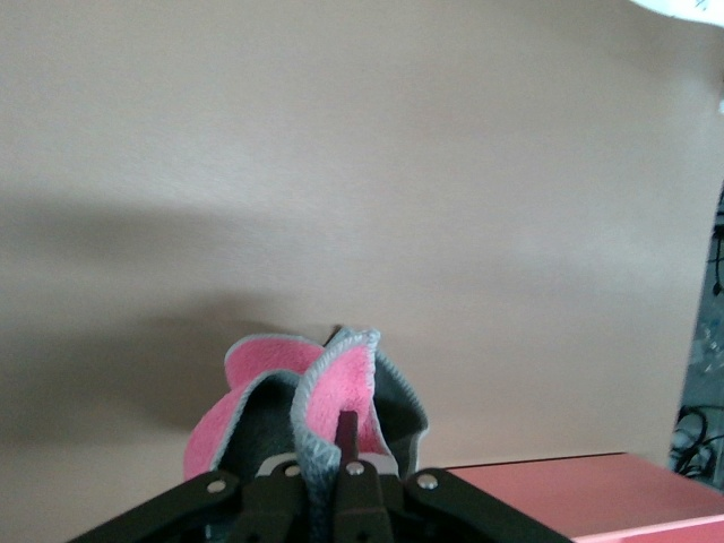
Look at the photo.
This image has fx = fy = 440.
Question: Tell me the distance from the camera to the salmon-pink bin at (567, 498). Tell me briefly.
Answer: Around 12.4 inches.

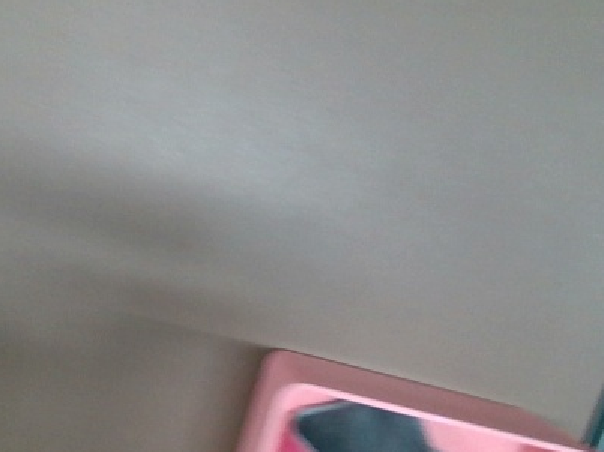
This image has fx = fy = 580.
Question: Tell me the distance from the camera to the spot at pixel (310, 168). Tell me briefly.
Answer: Around 17.0 inches.

